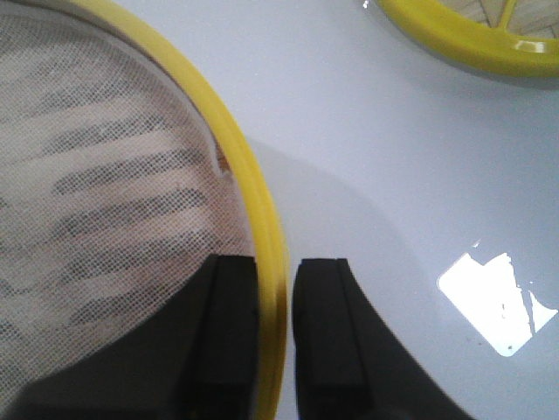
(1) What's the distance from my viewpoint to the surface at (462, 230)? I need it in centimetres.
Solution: 24.1 cm
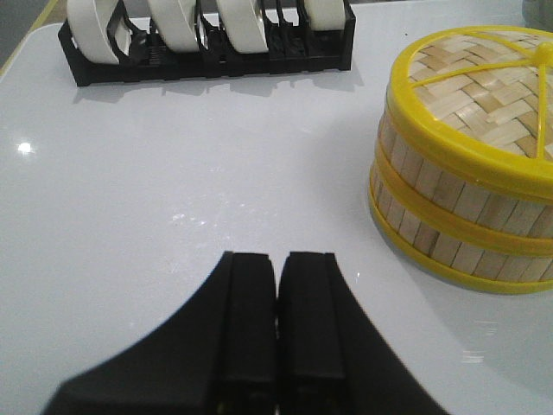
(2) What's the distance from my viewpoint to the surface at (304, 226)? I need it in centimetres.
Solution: 42.4 cm
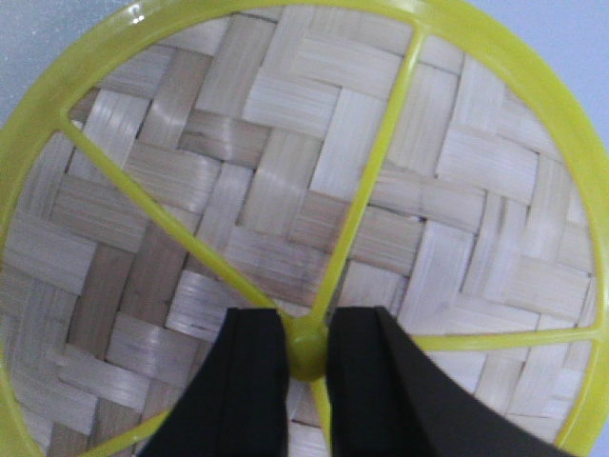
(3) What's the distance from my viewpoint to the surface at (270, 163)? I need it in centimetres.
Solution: 13.3 cm
